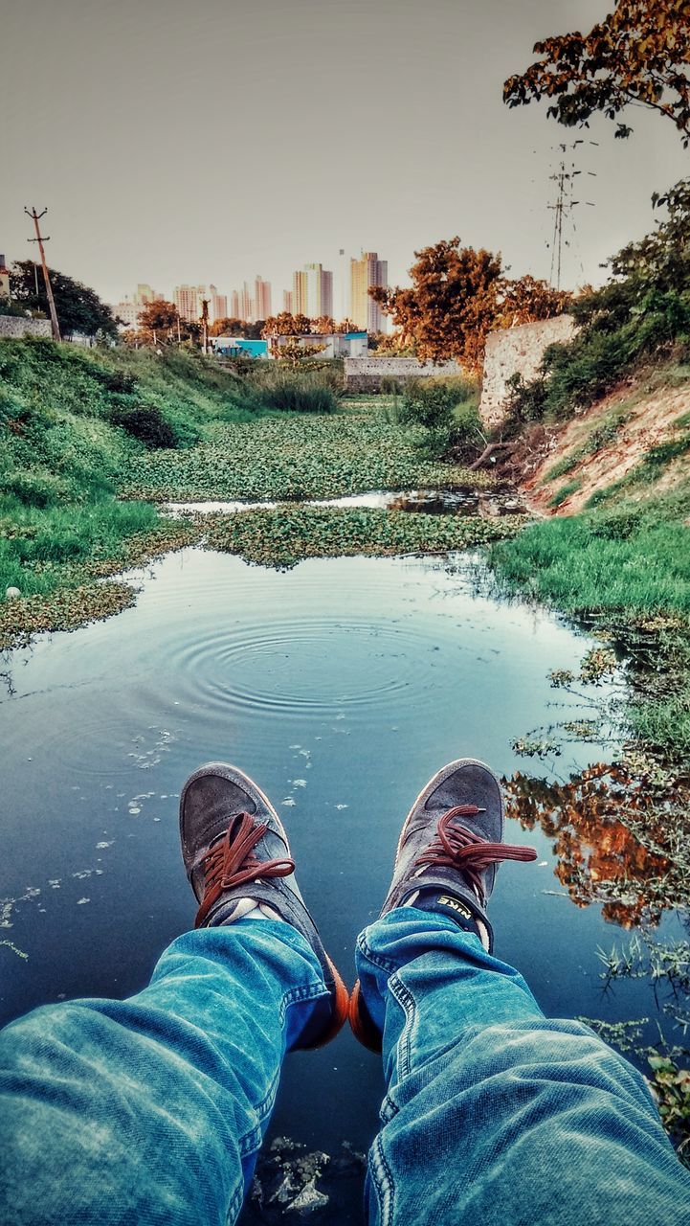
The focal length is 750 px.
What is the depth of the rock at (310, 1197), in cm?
124.8
